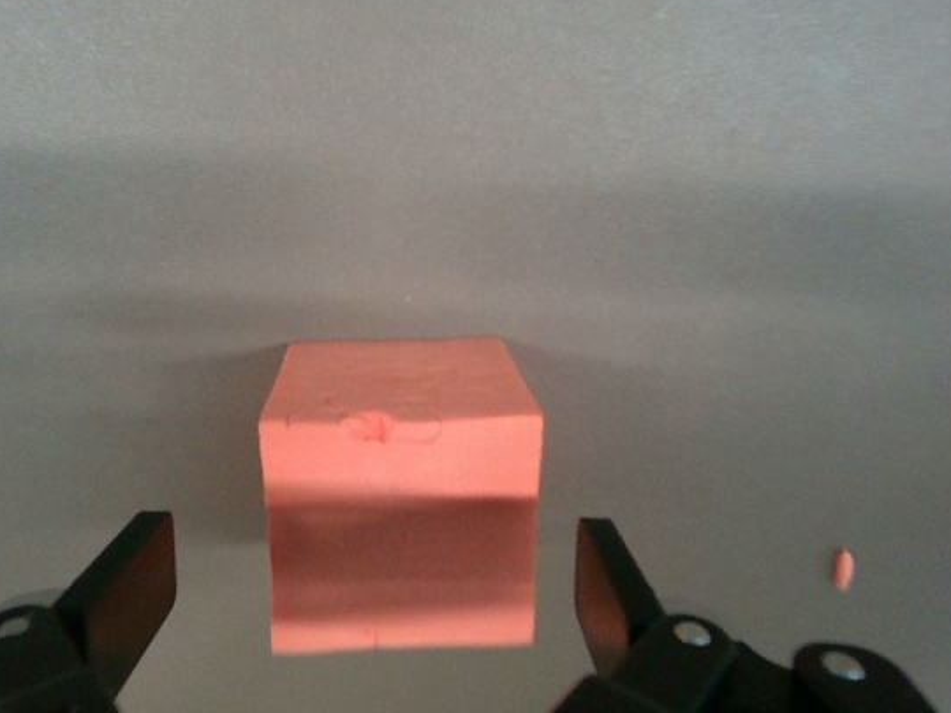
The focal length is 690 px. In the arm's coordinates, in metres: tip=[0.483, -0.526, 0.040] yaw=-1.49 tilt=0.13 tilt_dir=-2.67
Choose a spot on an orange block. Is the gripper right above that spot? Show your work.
Orange block: at (398, 486)
Going straight down, the gripper lands at: (376, 556)
Error right in the image ≈ 0.006 m
Error up in the image ≈ 0.025 m
Image right, in the arm's axes = (cos(yaw), sin(yaw)) = (cos(-1.49), sin(-1.49)) = (0.081, -0.997)
Image up, in the arm's axes = (-sin(yaw), cos(yaw)) = (0.997, 0.081)
Move = error right · image right + error up · image up = 0.006 · (0.081, -0.997) + 0.025 · (0.997, 0.081) = (0.025, -0.004) m
Target = tip + move = (0.483, -0.526) + (0.025, -0.004) = (0.508, -0.530) m
Length of the move = √(0.025² + (-0.004)²) = 0.025 m
Lined up (within 0.02 m)? 0.025 ≥ 0.02, so no
